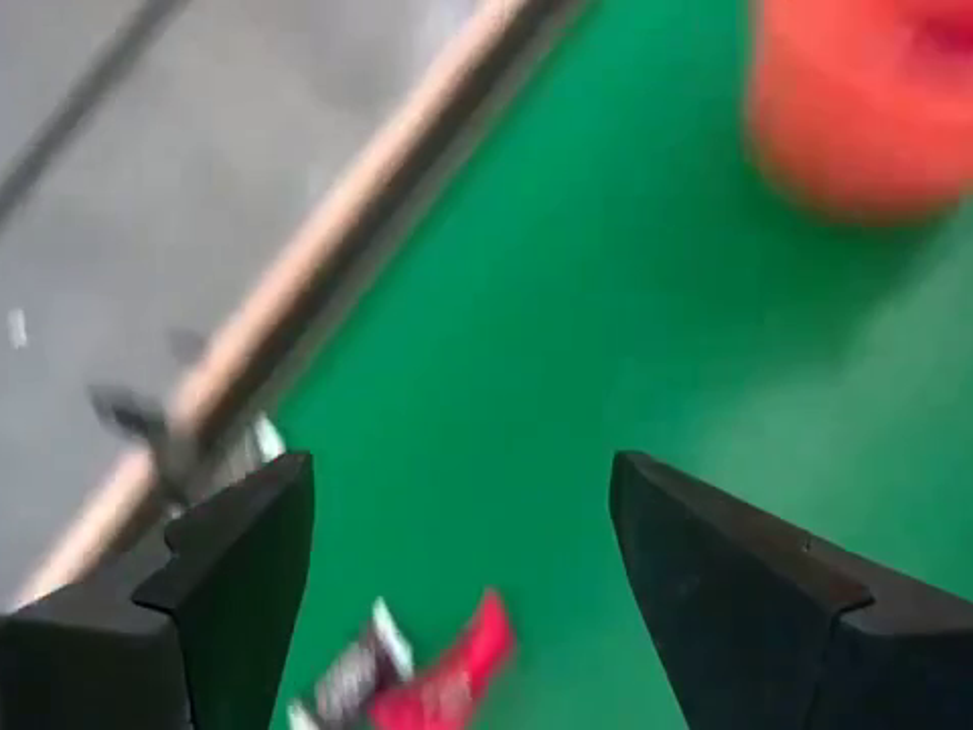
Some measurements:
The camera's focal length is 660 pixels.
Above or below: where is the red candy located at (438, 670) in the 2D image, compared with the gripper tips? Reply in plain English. The red candy located at (438, 670) appears below the gripper tips in the 2D image.
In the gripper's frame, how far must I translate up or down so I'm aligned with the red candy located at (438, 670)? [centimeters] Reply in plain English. It's 18.9 centimetres down in the gripper's frame.
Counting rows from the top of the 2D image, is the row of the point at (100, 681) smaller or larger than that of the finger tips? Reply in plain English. The row number is larger for the point at (100, 681).
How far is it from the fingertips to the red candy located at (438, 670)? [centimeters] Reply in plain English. About 24.3 centimetres.
